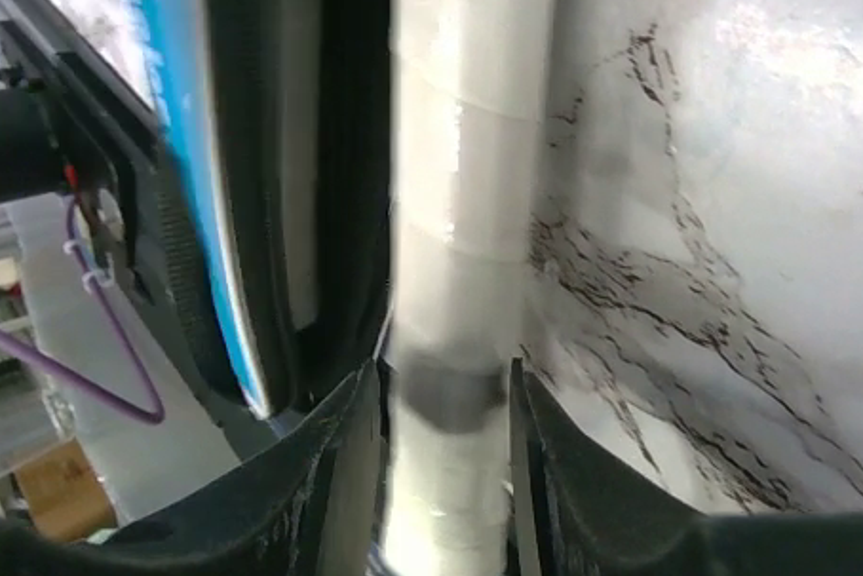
**Question:** So if I just push forward from here, do I pass within 0.02 m of the white handle at <470, 170>? Yes or no?
**Answer:** no

